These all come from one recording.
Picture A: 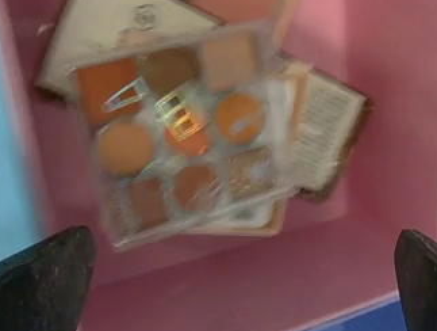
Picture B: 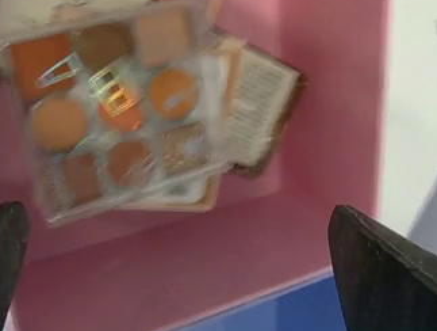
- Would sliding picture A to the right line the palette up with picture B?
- No
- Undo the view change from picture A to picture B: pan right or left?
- Left
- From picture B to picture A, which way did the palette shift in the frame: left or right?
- Right
